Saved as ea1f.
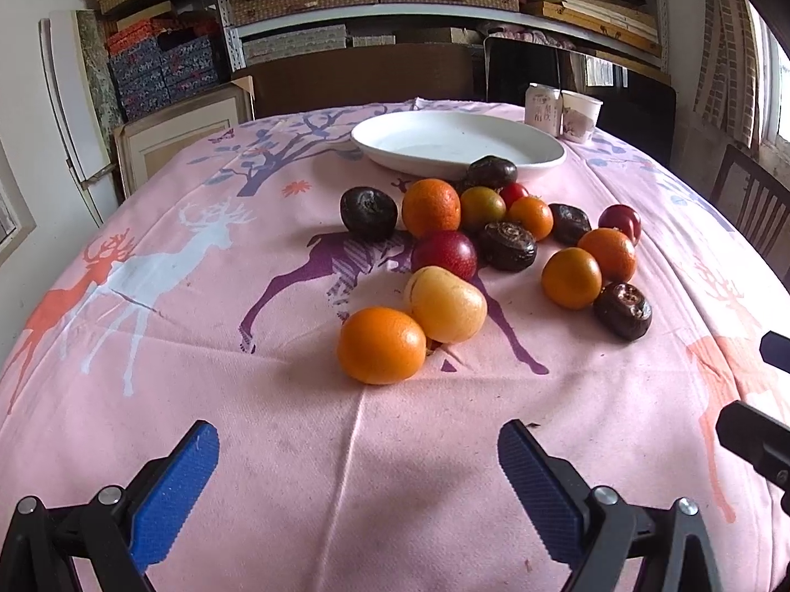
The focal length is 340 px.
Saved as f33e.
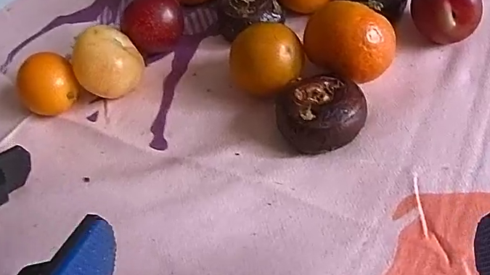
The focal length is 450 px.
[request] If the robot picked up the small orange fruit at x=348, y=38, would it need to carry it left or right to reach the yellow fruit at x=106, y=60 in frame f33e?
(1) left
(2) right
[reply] 1
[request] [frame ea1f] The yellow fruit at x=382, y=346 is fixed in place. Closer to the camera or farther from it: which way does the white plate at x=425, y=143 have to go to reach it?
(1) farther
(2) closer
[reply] 2
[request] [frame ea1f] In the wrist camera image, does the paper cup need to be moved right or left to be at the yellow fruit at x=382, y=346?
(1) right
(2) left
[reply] 2
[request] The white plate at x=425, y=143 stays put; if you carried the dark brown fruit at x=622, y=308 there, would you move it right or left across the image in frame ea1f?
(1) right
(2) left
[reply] 2
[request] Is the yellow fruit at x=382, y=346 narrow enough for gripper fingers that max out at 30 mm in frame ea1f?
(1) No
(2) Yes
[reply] 1
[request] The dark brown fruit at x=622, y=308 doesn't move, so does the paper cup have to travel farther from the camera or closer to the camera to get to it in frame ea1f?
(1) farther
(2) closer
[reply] 2
